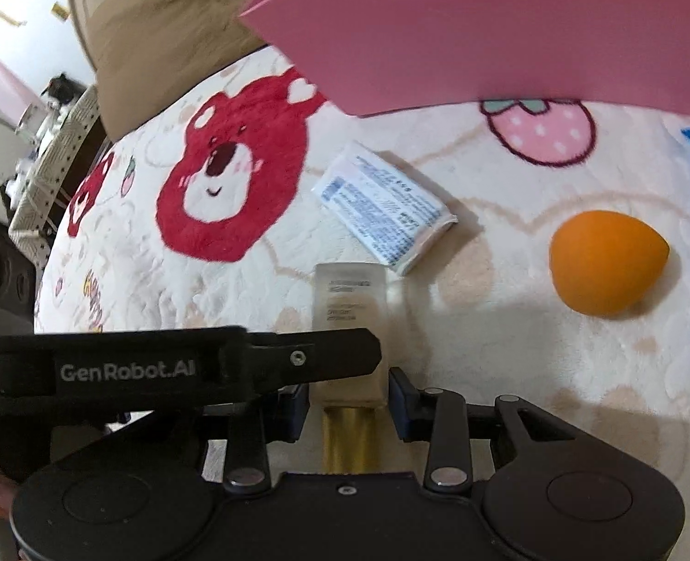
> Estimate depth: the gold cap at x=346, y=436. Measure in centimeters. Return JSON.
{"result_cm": 12.4}
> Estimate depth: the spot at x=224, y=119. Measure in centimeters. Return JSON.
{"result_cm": 33.4}
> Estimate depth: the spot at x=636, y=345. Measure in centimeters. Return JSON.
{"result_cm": 9.8}
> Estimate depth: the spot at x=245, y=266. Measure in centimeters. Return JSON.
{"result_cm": 23.1}
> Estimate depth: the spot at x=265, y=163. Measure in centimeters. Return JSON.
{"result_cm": 26.0}
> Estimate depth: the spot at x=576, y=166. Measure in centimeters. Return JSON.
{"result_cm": 13.4}
